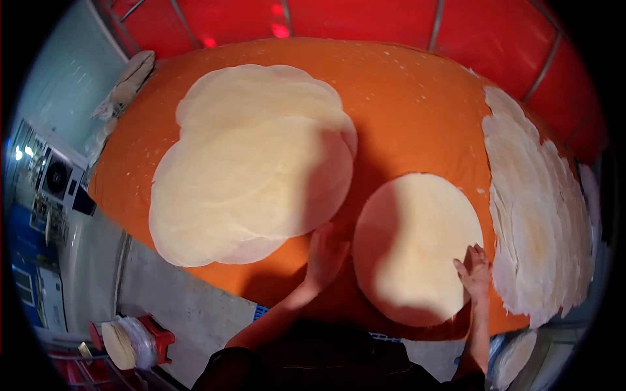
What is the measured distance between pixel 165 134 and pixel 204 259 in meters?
0.580

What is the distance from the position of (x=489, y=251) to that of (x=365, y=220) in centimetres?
42.6

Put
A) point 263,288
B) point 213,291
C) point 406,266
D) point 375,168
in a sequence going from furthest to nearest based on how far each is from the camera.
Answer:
1. point 213,291
2. point 375,168
3. point 263,288
4. point 406,266

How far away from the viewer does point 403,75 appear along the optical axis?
0.654 m

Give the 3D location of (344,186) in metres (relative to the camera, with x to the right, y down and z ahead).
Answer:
(0.087, -0.026, 0.504)

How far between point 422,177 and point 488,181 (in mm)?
299

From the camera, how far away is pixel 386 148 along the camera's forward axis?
1.758 feet

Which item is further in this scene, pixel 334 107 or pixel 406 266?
pixel 334 107

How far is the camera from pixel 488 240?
412mm

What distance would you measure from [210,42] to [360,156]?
1.370 m

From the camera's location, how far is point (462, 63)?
2.281 feet

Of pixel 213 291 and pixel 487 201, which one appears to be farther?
pixel 213 291

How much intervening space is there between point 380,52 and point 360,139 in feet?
1.915

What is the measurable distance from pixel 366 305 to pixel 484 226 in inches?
16.68

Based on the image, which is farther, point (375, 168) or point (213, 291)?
point (213, 291)

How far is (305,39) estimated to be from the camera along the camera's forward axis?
2.776ft

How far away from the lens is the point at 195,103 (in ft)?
2.194

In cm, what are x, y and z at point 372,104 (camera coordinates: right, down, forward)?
(21.1, -31.4, 60.2)

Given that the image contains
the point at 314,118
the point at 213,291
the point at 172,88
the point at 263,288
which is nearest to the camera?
the point at 263,288

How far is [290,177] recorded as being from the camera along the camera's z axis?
1.718 ft

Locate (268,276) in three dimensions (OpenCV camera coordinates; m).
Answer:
(-0.100, 0.191, 0.444)

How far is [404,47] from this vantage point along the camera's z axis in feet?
2.462

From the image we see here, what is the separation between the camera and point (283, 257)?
1.515ft
